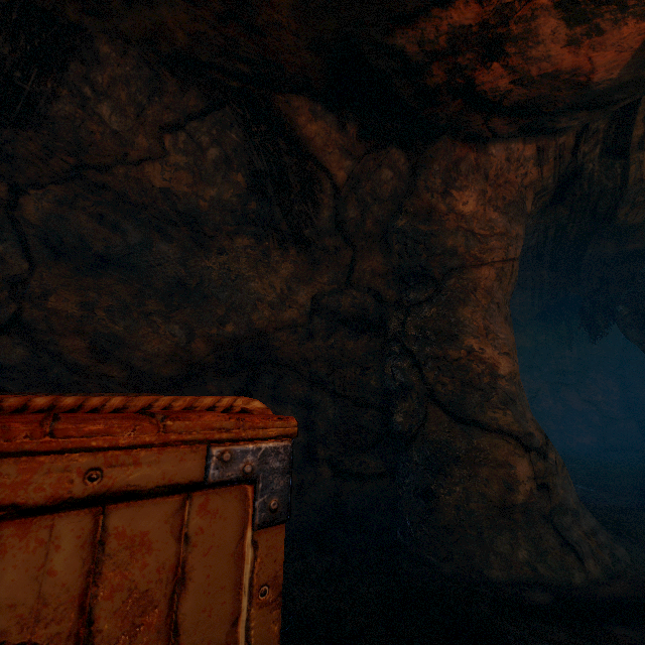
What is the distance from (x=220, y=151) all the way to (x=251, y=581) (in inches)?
172

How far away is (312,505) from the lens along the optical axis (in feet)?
14.0

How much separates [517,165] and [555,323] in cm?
1035

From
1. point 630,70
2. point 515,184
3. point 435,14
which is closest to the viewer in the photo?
point 435,14

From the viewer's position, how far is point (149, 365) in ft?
12.6

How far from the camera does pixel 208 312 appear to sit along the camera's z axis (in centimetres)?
425

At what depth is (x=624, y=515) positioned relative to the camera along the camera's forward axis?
4340 millimetres

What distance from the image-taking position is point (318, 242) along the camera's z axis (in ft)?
14.9

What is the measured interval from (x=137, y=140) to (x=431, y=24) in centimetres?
322

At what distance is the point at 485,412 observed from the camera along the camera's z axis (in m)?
3.80

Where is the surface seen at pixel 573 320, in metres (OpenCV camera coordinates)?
(9.36, -0.06, 12.00)

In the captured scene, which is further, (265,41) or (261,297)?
(261,297)

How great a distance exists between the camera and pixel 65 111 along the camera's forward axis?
333 centimetres

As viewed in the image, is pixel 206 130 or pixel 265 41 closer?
pixel 265 41

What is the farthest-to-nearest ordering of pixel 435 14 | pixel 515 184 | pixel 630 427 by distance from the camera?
pixel 630 427
pixel 515 184
pixel 435 14

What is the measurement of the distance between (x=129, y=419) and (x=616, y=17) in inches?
168

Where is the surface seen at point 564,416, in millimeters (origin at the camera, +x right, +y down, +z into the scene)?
(8948, 3479, 11906)

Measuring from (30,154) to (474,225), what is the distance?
5209mm

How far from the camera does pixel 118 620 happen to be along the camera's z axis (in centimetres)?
63

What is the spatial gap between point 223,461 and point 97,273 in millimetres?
4216

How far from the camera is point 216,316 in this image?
4.23 m

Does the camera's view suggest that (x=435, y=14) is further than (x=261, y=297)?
No

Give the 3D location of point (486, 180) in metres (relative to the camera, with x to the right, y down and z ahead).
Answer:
(2.07, -1.79, 4.09)
